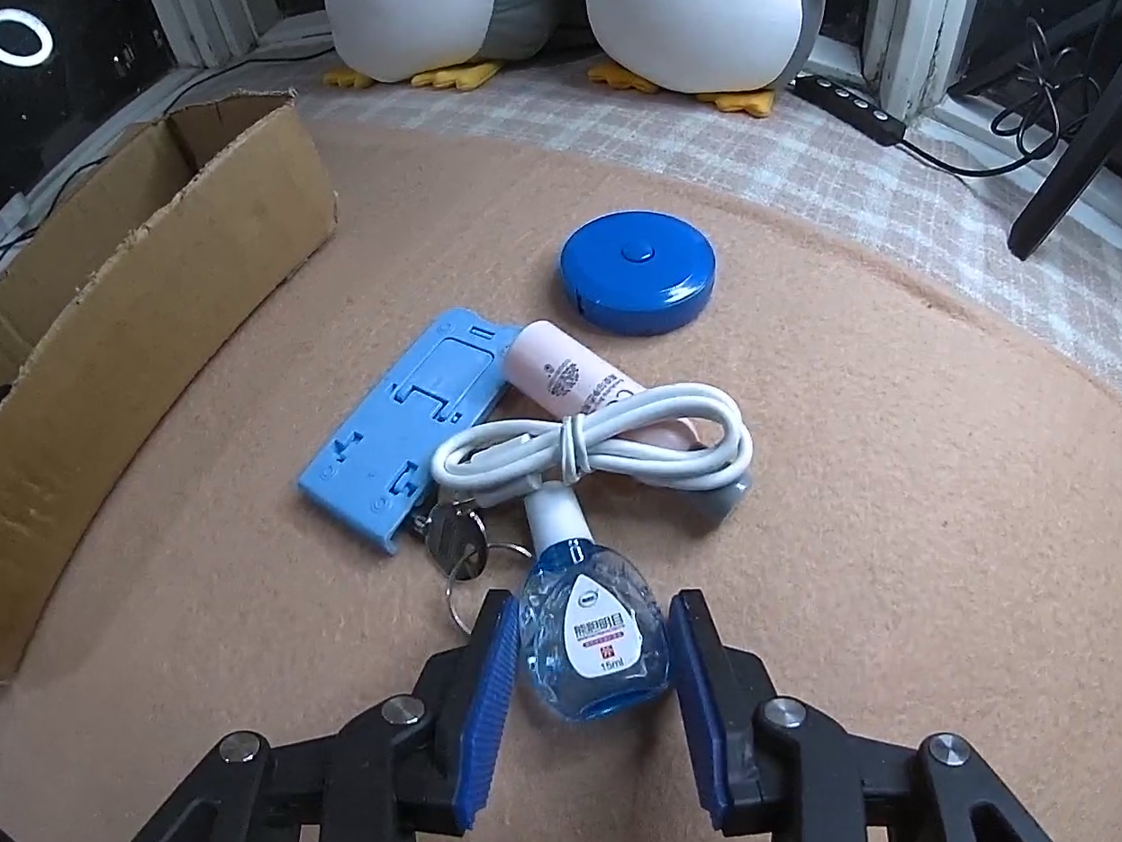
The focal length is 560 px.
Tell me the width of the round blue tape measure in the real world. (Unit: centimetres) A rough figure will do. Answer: The width across the round blue tape measure works out to 5 cm.
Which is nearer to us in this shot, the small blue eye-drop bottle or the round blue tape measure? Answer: Comparing how far the small blue eye-drop bottle and the round blue tape measure are from the camera, the nearer is the small blue eye-drop bottle.
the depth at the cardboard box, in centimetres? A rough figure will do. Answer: The z-distance from the camera to the cardboard box is 14 cm.
